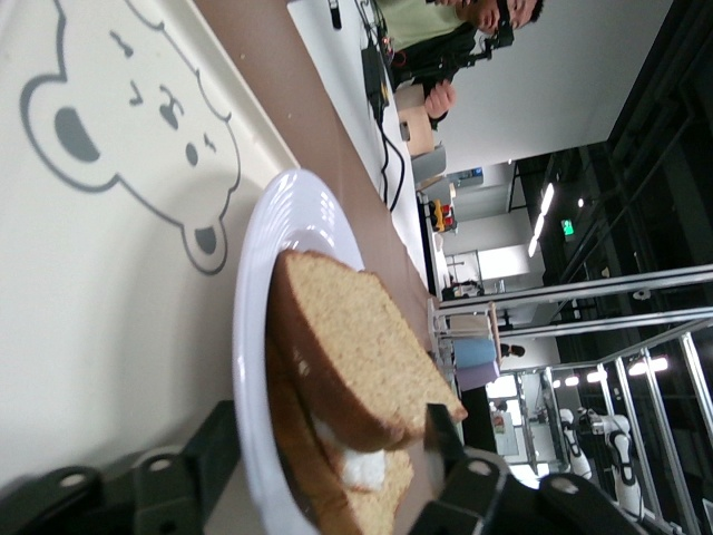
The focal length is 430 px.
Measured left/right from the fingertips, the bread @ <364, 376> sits 12 mm right.
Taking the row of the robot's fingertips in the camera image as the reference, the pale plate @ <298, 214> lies above it.
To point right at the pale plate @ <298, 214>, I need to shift 23 mm left and 87 mm up.
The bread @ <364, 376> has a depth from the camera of 194 mm.
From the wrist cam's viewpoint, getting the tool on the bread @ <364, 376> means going up.
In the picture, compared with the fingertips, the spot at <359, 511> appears lower.
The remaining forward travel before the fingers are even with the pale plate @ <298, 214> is 77 mm.
